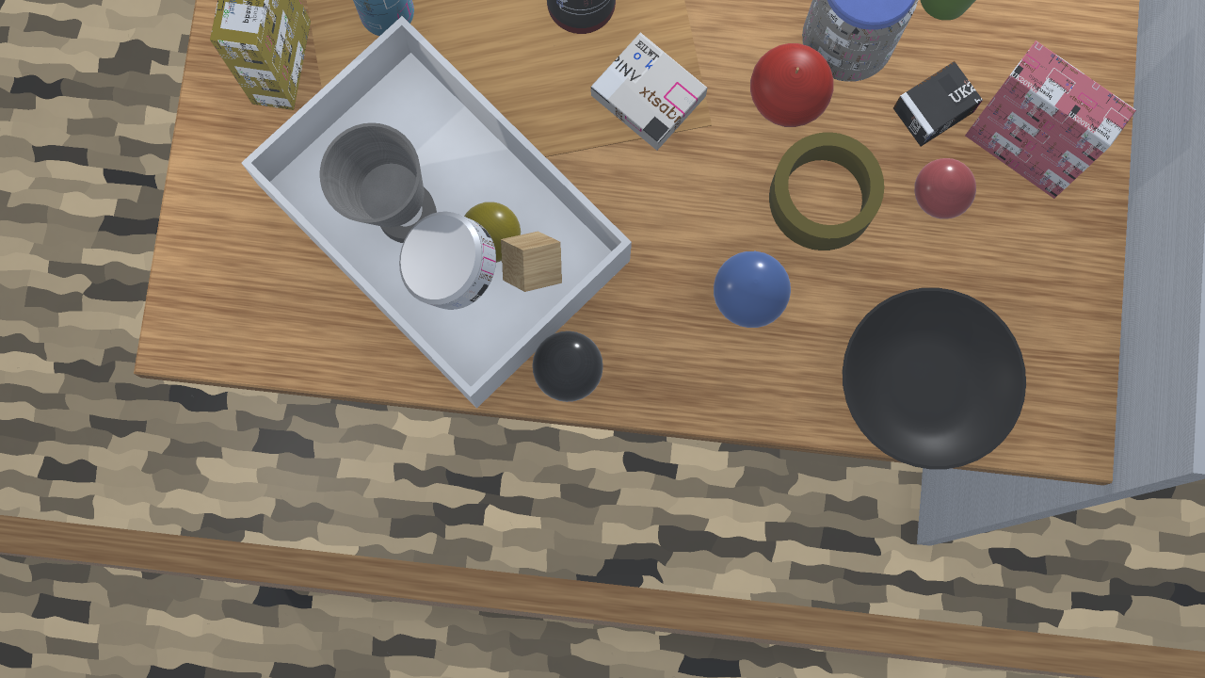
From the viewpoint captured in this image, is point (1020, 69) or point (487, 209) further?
point (487, 209)

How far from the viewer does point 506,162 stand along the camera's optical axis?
1.53 metres

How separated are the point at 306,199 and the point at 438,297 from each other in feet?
0.62

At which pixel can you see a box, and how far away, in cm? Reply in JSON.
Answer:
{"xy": [263, 47], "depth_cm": 139.2}

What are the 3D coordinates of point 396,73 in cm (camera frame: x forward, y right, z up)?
(154.3, -19.8, 25.5)

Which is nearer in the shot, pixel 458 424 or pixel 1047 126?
pixel 1047 126

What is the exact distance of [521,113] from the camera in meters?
1.54

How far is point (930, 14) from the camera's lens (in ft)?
5.11

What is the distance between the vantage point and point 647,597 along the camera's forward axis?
0.87 metres

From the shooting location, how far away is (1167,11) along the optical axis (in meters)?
1.47

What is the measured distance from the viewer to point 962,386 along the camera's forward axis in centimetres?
149.2

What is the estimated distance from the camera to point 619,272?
151.4cm

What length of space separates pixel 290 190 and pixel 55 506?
3.544 feet

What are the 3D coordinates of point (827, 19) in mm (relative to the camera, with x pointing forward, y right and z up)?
(1434, 201, 286)

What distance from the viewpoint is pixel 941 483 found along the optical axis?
224.8 cm

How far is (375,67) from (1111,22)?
712 mm

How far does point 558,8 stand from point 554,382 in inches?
14.05

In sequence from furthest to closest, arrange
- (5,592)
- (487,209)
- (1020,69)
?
1. (5,592)
2. (487,209)
3. (1020,69)
